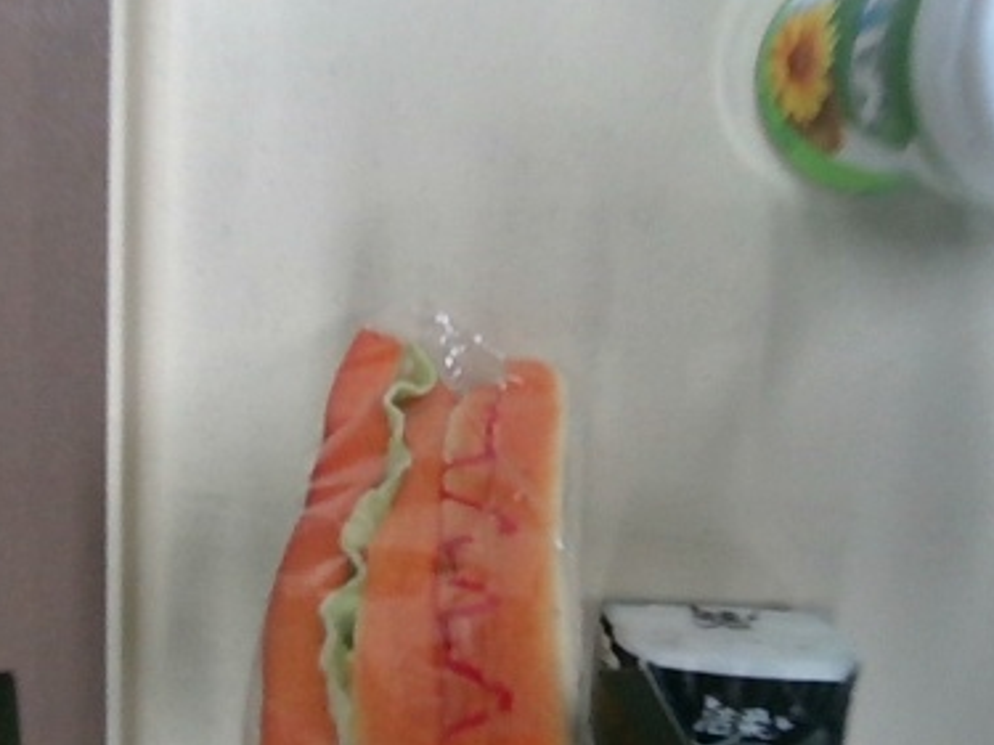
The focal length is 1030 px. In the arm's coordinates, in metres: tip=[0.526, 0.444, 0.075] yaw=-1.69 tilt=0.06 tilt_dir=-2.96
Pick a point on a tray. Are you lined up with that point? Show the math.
Tray: pixel (436, 51)
Going straight down, the gripper lands at: (319, 647)
Gap right in the picture ≈ 0.025 m
Gap up in the picture ≈ 0.099 m
Picture right, in the arm's axes = (cos(yaw), sin(yaw)) = (cos(-1.69), sin(-1.69)) = (-0.119, -0.993)
Picture up, in the arm's axes = (-sin(yaw), cos(yaw)) = (0.993, -0.119)
Move = gap right × picture right + gap up × picture up = 0.025 × (-0.119, -0.993) + 0.099 × (0.993, -0.119) = (0.095, -0.037) m
New position = tip + move = (0.526, 0.444) + (0.095, -0.037) = (0.621, 0.407) m
Distance to move = √(0.095² + (-0.037)²) = 0.102 m
Lined up (within 0.02 m)? 0.102 ≥ 0.02, so no
